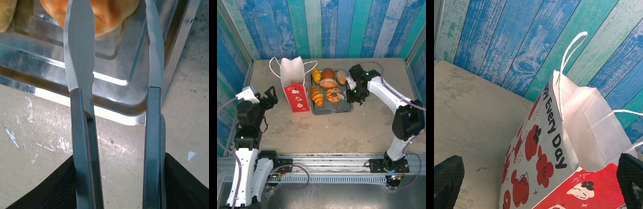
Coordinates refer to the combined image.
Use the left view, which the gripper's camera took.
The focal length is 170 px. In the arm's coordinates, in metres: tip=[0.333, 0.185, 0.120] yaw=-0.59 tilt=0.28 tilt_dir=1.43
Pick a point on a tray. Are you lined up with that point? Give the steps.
Tray: pixel (118, 65)
Where the gripper would land: (132, 110)
Gap right in the picture ≈ -0.016 m
Gap up in the picture ≈ 0.051 m
Picture right, in the arm's axes = (cos(yaw), sin(yaw)) = (cos(-0.59), sin(-0.59)) = (0.831, -0.556)
Picture up, in the arm's axes = (-sin(yaw), cos(yaw)) = (0.556, 0.831)
Move = gap right × picture right + gap up × picture up = -0.016 × (0.831, -0.556) + 0.051 × (0.556, 0.831) = (0.015, 0.051) m
Goal = tip + move = (0.333, 0.185) + (0.015, 0.051) = (0.348, 0.236) m
Length of the move = √(0.015² + 0.051²) = 0.053 m
Lined up (within 0.02 m)? 0.053 ≥ 0.02, so no
